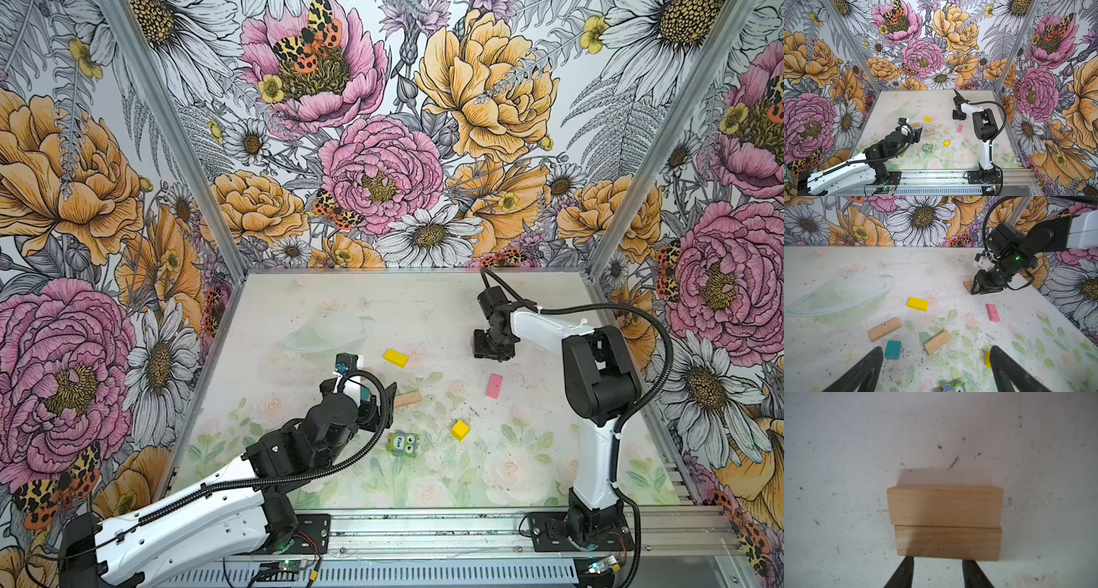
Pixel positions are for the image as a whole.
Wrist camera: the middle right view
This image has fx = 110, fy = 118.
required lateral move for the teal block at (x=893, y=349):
Left.
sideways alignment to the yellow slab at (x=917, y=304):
Left by 58 millimeters.
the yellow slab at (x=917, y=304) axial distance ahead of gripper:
234 millimeters.
